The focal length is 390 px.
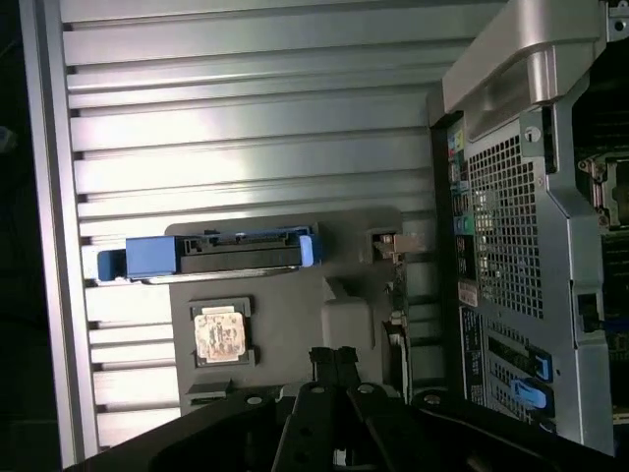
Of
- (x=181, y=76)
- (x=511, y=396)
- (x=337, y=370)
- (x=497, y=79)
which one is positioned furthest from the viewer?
(x=181, y=76)

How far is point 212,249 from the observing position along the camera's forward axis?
20.7 centimetres

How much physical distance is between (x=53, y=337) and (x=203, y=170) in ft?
0.698

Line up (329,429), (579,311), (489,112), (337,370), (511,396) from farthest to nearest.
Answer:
(511,396), (489,112), (579,311), (337,370), (329,429)

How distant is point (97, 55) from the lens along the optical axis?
0.357m

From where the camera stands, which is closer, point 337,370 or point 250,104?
point 337,370

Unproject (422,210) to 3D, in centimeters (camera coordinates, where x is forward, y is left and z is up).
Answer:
(36.2, -10.2, 2.8)

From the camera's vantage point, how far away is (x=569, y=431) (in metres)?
0.206

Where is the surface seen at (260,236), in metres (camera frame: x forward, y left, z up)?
(0.208, 0.028, 0.002)

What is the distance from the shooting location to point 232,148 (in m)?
0.358

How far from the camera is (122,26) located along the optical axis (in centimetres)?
35.6

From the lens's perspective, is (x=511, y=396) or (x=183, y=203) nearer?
(x=511, y=396)

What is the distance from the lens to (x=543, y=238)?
21.4 centimetres

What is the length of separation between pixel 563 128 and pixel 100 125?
37.0 centimetres

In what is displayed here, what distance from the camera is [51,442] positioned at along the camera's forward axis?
121.7 centimetres

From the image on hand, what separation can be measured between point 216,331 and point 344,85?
254 millimetres

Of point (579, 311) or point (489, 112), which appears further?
point (489, 112)

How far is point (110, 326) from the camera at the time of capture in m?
0.363

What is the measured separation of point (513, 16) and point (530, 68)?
0.029 m

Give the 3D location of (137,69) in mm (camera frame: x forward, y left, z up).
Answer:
(357, 164, 160)

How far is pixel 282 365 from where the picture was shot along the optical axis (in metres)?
0.355

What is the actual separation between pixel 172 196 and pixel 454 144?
0.842ft

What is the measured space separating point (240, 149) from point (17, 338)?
125.7cm
